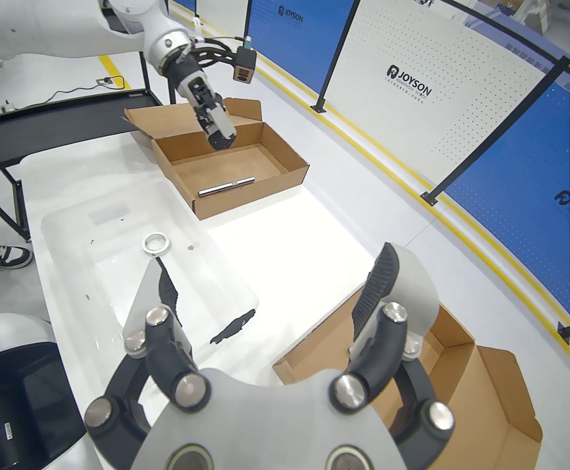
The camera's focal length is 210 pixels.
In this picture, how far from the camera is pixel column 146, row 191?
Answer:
38.8 centimeters
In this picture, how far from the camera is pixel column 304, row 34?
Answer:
170.7 centimeters
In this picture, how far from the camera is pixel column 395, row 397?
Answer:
34.7 centimeters
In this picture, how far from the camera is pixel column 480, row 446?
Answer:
29.9 centimeters
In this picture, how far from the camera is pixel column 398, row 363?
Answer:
6.7 centimeters
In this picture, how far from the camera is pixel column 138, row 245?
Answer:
39.2 centimeters
